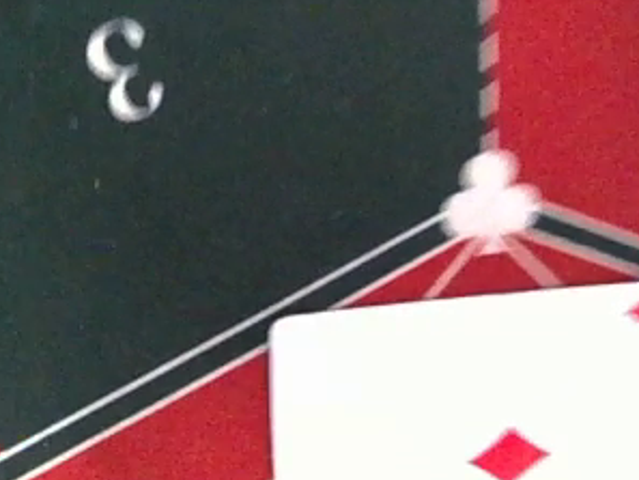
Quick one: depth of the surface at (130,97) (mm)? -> 125 millimeters
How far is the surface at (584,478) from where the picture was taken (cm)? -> 15.9 centimeters
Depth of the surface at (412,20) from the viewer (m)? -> 0.135 meters
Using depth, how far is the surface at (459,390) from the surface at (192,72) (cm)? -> 7.1 centimeters
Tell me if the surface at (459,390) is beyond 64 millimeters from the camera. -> yes
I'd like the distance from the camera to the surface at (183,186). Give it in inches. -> 5.1 inches
